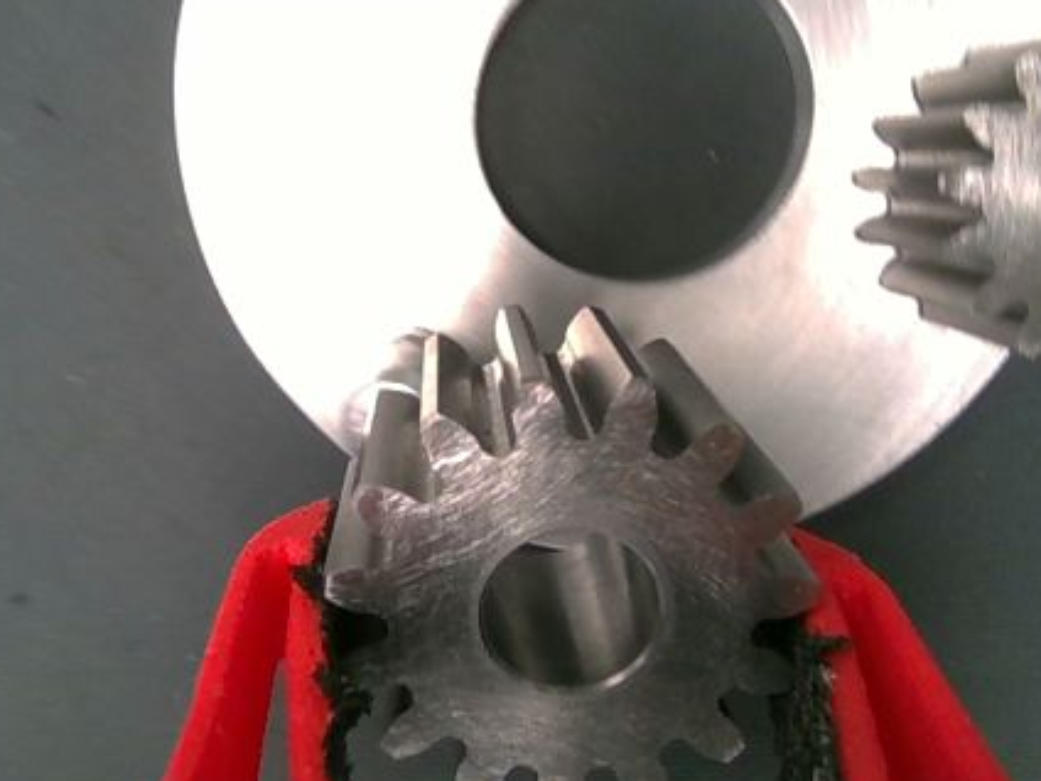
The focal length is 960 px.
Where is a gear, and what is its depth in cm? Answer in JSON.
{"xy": [563, 526], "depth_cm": 7.8}
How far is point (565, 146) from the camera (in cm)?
14.3
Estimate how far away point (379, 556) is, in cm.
7.9
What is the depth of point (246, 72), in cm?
13.6
